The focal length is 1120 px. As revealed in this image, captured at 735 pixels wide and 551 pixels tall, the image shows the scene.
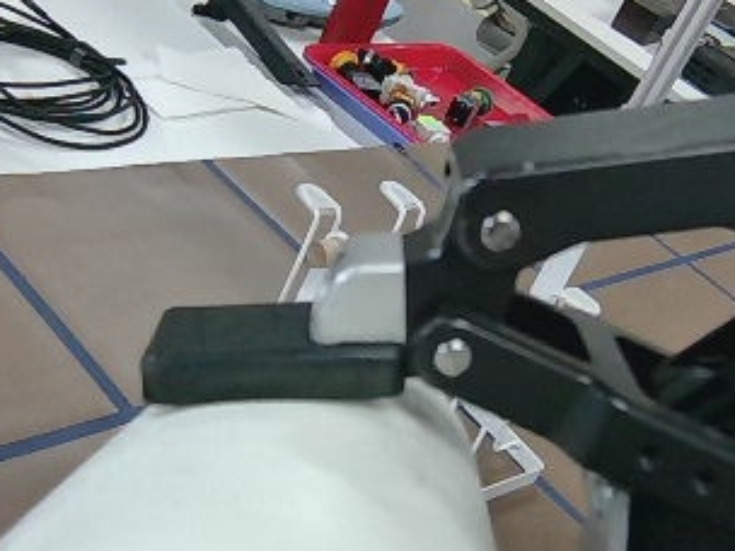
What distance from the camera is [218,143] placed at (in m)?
1.131

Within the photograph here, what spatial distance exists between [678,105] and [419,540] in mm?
77

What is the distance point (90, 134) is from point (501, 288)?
936 mm

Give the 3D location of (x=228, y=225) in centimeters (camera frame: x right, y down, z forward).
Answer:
(-10.6, -3.8, 86.3)

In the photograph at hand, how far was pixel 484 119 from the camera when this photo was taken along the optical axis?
1.419 m

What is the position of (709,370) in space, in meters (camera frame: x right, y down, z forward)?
(0.052, 0.015, 0.170)

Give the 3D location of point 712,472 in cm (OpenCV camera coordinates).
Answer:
(4.8, 2.8, 15.6)

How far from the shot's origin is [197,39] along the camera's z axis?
4.314 ft

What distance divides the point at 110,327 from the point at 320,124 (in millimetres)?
600

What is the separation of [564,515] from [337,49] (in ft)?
2.583

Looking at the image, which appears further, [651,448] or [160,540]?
[651,448]

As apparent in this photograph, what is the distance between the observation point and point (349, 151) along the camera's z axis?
105.6 cm

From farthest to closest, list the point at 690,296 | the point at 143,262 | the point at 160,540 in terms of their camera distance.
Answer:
1. the point at 690,296
2. the point at 143,262
3. the point at 160,540

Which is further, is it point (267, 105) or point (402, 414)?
point (267, 105)

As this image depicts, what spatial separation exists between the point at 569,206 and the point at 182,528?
64 millimetres

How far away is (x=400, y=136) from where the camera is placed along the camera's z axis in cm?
125.4

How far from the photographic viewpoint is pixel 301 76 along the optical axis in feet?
4.264

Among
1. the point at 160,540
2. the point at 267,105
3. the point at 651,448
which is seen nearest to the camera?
the point at 160,540

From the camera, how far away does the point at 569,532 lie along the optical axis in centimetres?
72.2

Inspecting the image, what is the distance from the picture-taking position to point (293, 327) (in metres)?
0.163

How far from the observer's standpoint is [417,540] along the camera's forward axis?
139 millimetres

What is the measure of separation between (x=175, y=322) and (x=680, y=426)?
0.241 ft

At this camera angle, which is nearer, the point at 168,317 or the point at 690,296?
the point at 168,317
